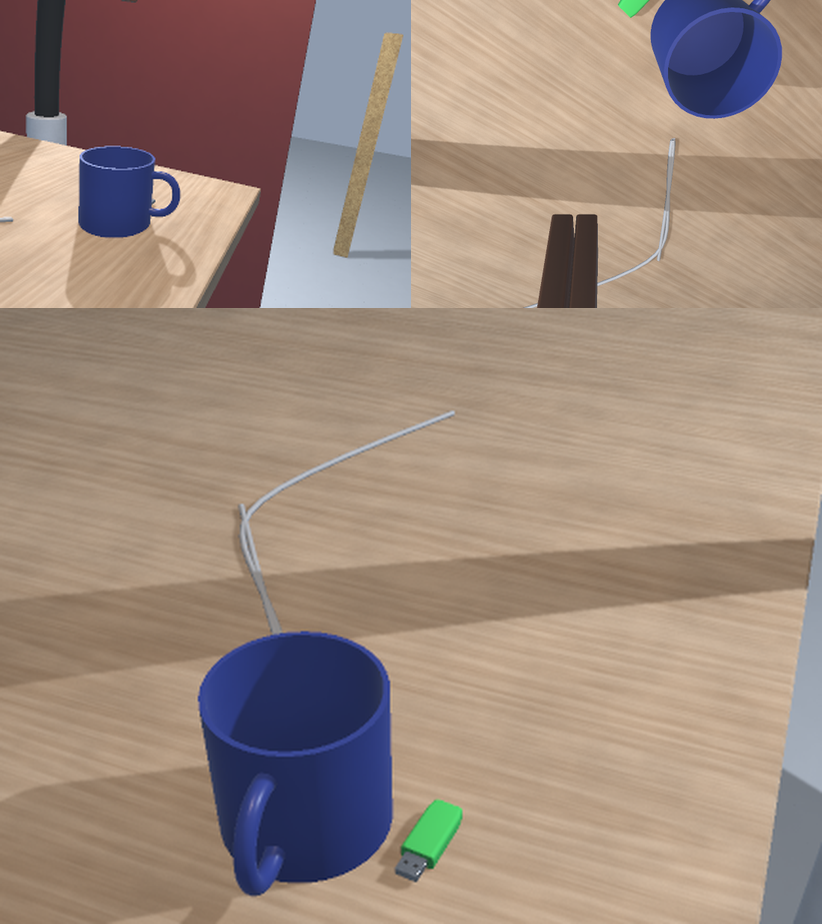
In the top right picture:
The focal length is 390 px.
Ignoring left-right and up-down, how far ahead of the fingers along the gripper's pointing direction is the mug? 269mm
Relative to the gripper, how far over to the left or right is the mug? Right 117mm
